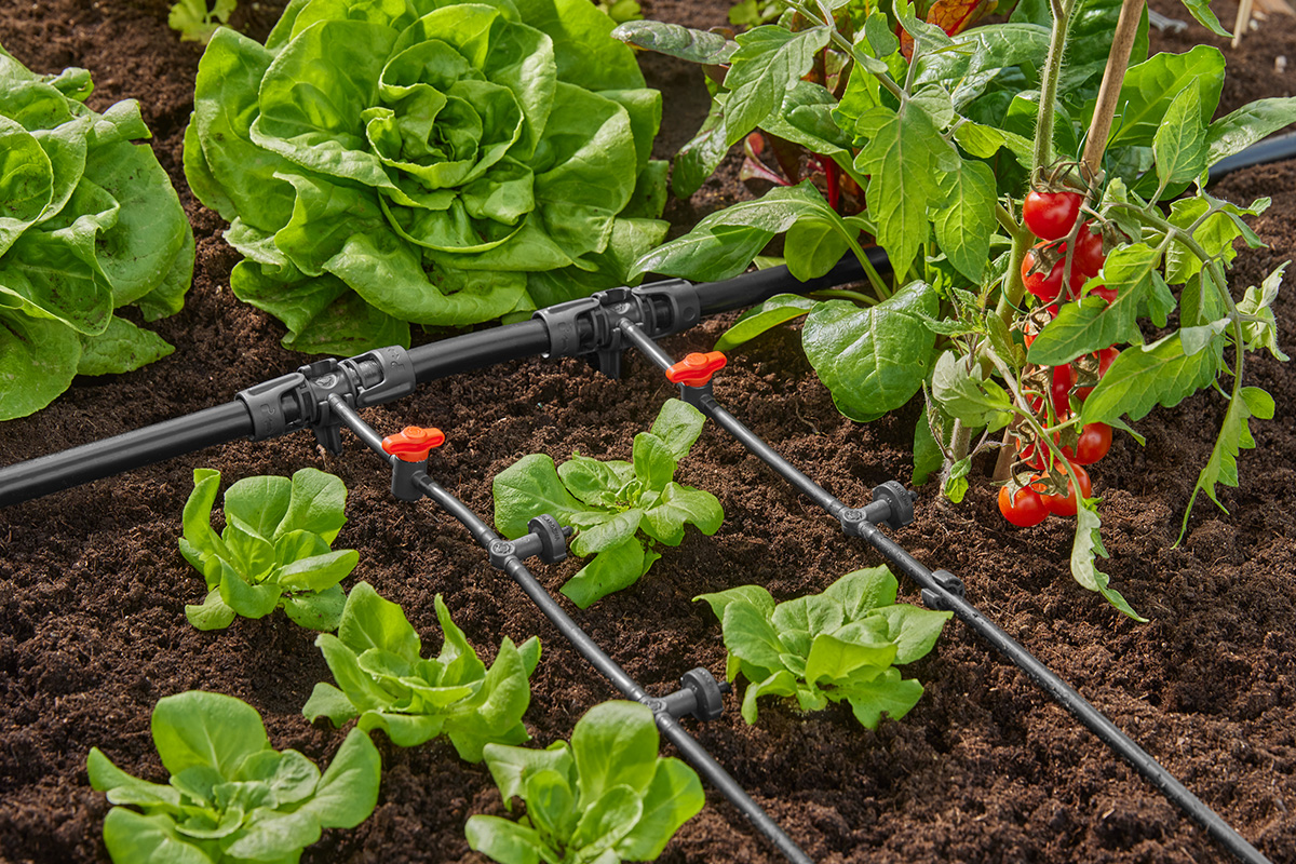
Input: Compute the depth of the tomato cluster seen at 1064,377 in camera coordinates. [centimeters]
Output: 97.2 cm
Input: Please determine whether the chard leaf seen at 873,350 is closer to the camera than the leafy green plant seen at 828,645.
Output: No
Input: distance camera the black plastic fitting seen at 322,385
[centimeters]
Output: 106.4 cm
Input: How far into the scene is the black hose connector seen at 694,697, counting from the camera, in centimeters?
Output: 91.5 cm
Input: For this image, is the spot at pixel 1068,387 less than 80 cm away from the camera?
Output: No
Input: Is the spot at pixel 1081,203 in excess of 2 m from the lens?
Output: No
